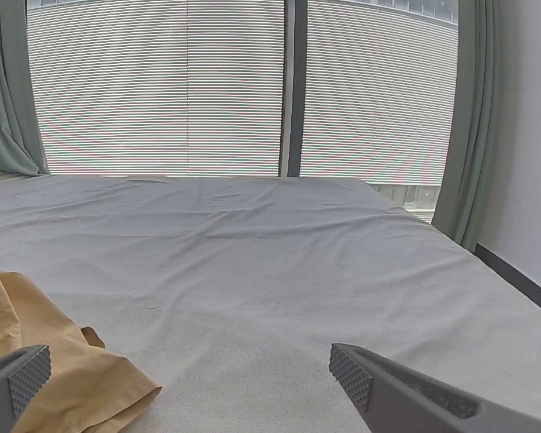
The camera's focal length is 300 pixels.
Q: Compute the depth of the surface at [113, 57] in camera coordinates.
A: The estimated depth of the surface at [113, 57] from the camera is 1227 millimeters.
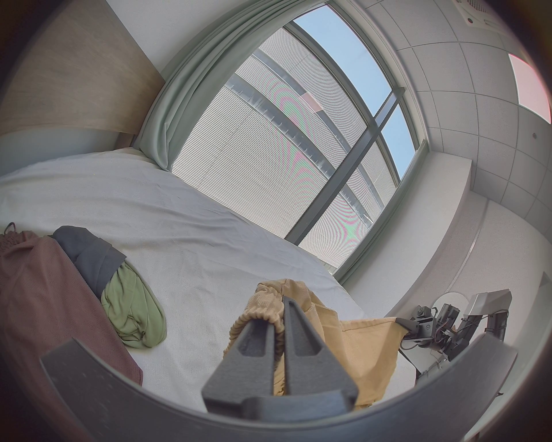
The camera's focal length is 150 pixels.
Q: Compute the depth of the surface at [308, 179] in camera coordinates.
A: The estimated depth of the surface at [308, 179] from the camera is 1427 millimeters.
